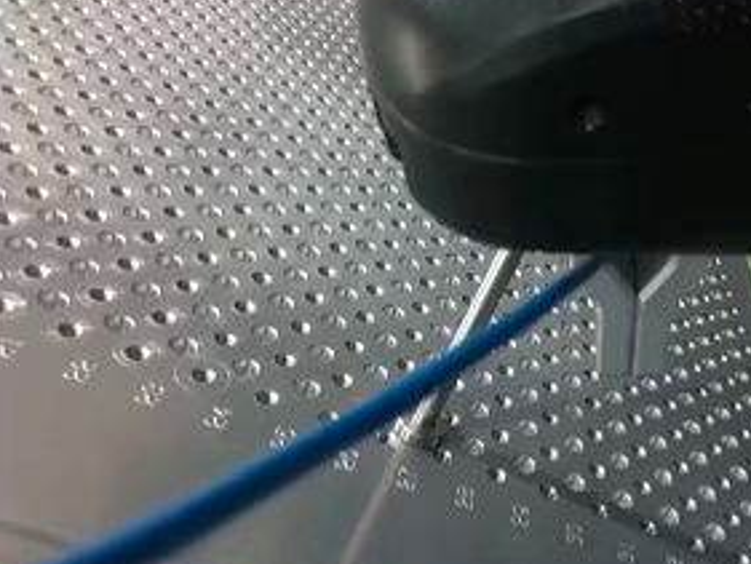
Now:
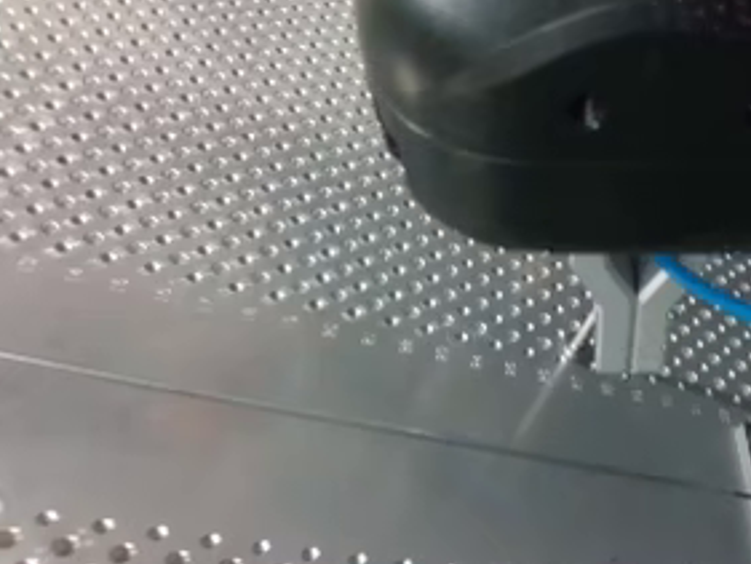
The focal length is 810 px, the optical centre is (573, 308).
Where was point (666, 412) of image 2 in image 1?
[570, 548]
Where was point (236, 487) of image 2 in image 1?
out of view
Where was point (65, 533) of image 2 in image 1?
out of view
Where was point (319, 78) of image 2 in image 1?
[123, 45]
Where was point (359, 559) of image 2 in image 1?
out of view
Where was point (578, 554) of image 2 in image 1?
out of view
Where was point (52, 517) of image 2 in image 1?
out of view
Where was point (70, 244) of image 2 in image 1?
out of view
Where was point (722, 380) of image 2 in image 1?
[675, 509]
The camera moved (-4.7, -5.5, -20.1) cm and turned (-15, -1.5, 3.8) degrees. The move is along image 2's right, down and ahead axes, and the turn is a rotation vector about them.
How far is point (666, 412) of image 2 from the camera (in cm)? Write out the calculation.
Same point in image 1: (570, 548)
Lens distortion: small
Without the rotation = (570, 548) rotated by (15, 1.5, -3.8) degrees = (599, 328)
Disparity in y = 328 - 412 = -84 px
Pixels from centre = 328 - 308 = 20 px
Depth = (focal length * move down - pixels from centre * move ahead) / disparity = (810 * (-5.5) - 20 * (-20.1)) / (-84) = (-4455 - (-402)) / (-84) = -4053 / (-84) = 48.2 cm
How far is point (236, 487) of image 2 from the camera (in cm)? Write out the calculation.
Same point in image 1: out of view, so can't triangulate
Depth ≈ 35.2 cm
